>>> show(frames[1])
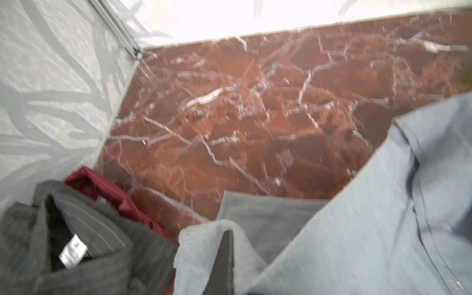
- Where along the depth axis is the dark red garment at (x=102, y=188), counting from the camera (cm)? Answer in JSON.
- {"estimate_cm": 26.9}
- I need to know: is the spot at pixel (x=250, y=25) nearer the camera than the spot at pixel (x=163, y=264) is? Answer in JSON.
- {"estimate": false}
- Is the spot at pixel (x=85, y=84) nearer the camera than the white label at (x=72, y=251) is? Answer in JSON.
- {"estimate": false}
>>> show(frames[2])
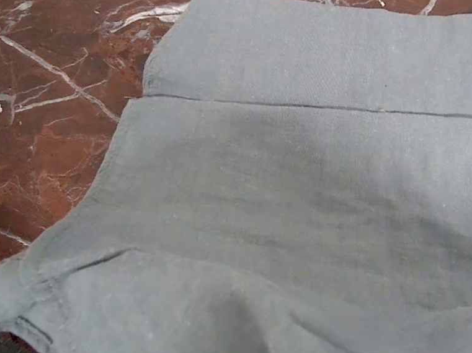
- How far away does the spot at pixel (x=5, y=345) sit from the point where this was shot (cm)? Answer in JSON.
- {"estimate_cm": 26.8}
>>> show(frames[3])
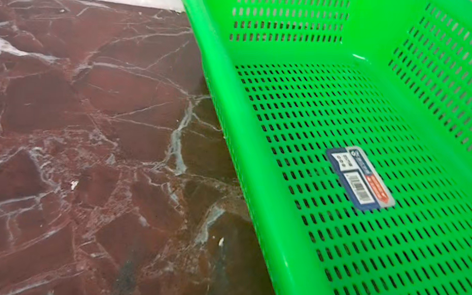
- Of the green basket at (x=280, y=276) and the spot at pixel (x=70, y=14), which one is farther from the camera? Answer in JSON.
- {"estimate": "spot at pixel (x=70, y=14)"}
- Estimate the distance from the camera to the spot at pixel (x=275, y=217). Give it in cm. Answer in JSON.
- {"estimate_cm": 11.9}
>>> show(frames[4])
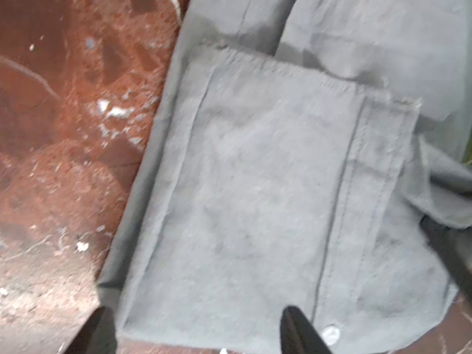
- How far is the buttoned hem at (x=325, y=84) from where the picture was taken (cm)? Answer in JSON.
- {"estimate_cm": 20.3}
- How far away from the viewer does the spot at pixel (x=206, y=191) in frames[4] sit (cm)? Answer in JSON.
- {"estimate_cm": 18.8}
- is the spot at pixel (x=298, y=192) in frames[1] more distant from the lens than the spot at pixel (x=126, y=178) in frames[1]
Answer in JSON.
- {"estimate": false}
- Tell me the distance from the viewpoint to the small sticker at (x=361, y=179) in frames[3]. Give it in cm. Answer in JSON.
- {"estimate_cm": 27.2}
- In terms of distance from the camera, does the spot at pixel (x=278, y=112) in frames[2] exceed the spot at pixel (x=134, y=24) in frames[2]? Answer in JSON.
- {"estimate": false}
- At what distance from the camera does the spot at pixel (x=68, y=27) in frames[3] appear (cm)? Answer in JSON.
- {"estimate_cm": 33.7}
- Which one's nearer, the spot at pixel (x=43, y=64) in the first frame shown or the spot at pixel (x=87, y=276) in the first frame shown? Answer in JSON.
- {"estimate": "spot at pixel (x=87, y=276) in the first frame shown"}
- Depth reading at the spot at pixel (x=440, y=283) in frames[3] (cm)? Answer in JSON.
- {"estimate_cm": 22.7}
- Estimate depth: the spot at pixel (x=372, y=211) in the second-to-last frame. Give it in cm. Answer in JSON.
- {"estimate_cm": 25.4}
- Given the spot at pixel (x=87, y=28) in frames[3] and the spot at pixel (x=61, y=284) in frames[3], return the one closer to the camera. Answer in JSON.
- {"estimate": "spot at pixel (x=61, y=284) in frames[3]"}
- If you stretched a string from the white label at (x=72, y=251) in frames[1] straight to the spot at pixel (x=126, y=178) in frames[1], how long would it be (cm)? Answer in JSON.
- {"estimate_cm": 13.0}
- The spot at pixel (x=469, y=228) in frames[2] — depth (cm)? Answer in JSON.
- {"estimate_cm": 26.5}
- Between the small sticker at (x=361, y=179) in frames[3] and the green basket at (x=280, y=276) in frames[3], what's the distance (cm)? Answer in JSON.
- {"estimate_cm": 18.2}
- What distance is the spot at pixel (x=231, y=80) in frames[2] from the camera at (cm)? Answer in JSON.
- {"estimate_cm": 32.8}
